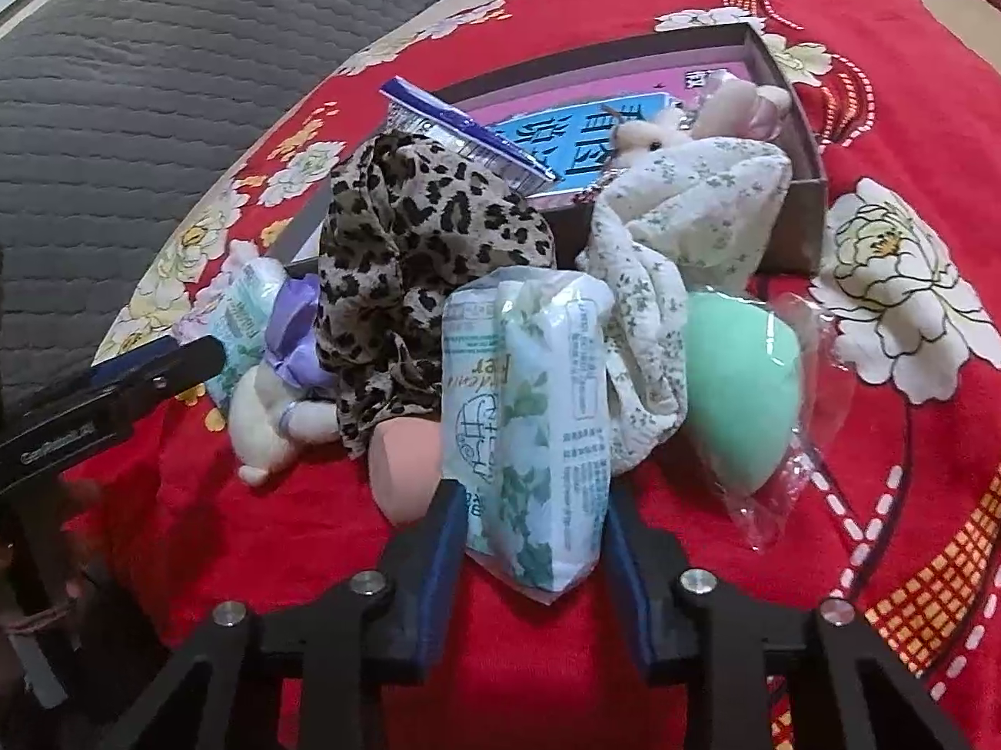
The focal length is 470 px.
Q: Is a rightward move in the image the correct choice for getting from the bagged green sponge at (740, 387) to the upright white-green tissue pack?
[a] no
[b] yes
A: [a] no
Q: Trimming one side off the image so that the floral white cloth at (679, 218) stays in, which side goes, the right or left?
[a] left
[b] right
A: [a] left
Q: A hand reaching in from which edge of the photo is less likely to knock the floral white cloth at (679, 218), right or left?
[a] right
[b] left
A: [b] left
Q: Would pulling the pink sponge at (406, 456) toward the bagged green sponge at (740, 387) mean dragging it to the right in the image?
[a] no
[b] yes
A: [b] yes
